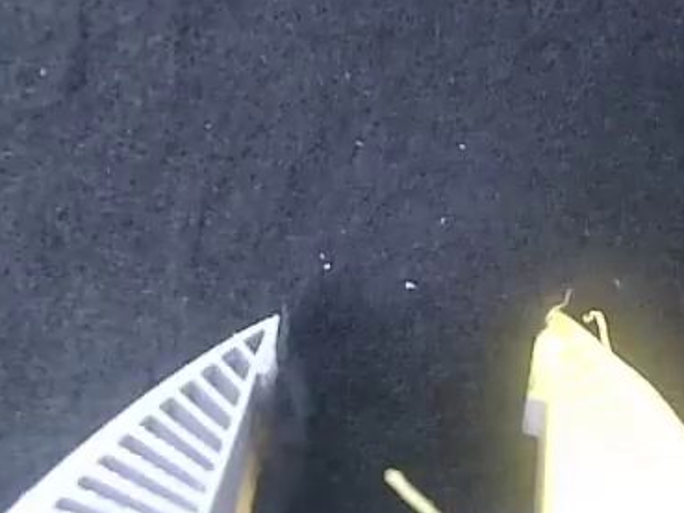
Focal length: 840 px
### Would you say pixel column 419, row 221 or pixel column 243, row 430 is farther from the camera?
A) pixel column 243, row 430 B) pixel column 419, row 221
B

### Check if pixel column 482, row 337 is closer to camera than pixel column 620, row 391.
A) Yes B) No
B

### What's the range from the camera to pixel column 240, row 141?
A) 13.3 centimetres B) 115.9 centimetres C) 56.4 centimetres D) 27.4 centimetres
A

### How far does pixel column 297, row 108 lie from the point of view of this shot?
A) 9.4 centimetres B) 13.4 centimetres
B

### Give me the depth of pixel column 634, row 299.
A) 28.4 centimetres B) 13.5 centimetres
B

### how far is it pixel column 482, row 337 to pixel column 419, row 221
2.1 centimetres.

